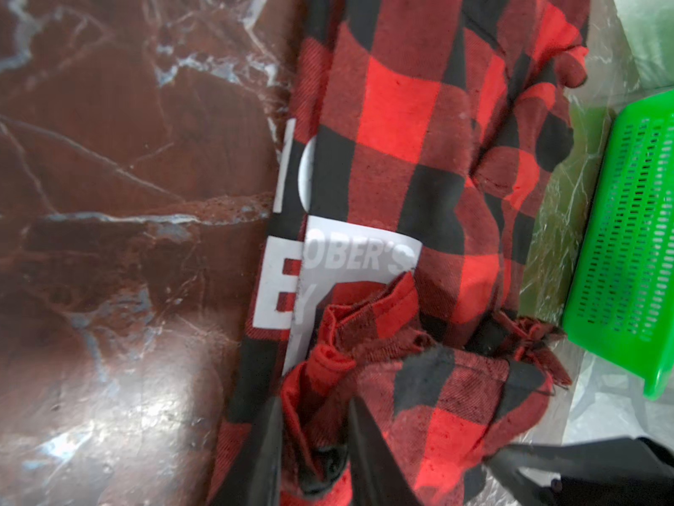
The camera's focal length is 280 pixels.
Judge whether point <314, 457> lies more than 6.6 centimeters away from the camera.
Yes.

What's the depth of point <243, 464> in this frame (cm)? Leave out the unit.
6.4

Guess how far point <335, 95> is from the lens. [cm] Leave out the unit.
11.6

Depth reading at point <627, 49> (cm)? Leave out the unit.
39.6

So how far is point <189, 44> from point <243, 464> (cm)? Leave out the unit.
12.1

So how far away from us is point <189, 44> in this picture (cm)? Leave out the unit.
9.4

